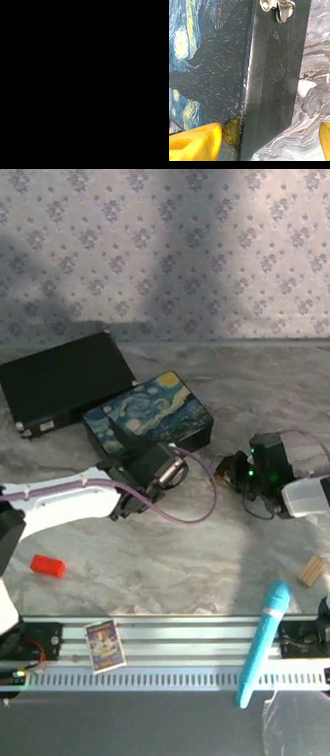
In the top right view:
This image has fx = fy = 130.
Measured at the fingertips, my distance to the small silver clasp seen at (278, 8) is 3 in.
